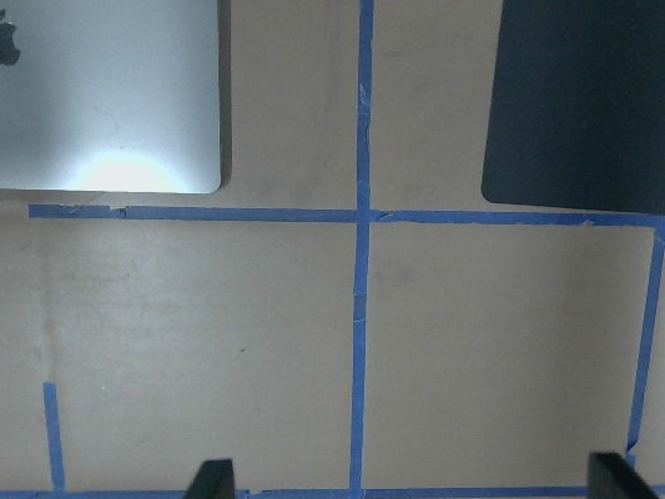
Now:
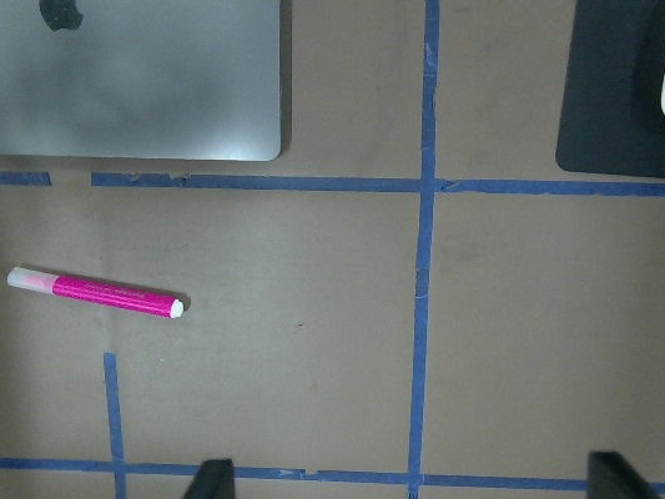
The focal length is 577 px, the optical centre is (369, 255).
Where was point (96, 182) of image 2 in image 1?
[34, 214]
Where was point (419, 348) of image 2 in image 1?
[358, 370]
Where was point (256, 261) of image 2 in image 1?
[198, 289]
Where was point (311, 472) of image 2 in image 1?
[255, 492]
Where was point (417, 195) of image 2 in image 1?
[353, 225]
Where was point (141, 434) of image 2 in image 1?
[83, 462]
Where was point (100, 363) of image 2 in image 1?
[39, 393]
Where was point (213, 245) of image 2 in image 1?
[155, 274]
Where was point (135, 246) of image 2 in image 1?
[75, 277]
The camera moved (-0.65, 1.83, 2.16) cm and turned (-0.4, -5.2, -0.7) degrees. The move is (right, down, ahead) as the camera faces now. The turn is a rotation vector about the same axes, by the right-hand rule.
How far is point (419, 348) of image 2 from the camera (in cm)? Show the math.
Match in image 1: (358, 370)
Lens distortion: small
Without the rotation = (358, 370) rotated by (0.4, 5.2, 0.7) degrees = (409, 366)
Parallax in y = 366 - 348 = 18 px
Pixels from centre = 366 - 255 = 111 px
Depth = (focal length · move down - pixels from centre · move ahead) / parallax = (577 · 1.83 - 111 · 2.16) / 18 = (1055.91 - 239.76) / 18 = 816.15 / 18 = 45.3 cm
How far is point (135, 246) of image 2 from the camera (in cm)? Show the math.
Match in image 1: (75, 277)
Lens distortion: small
Without the rotation = (75, 277) rotated by (0.4, 5.2, 0.7) degrees = (138, 269)
Parallax in y = 269 - 246 = 23 px
Pixels from centre = 269 - 255 = 14 px
Depth = (focal length · move down - pixels from centre · move ahead) / parallax = (577 · 1.83 - 14 · 2.16) / 23 = (1055.91 - 30.24) / 23 = 1025.67 / 23 = 44.6 cm
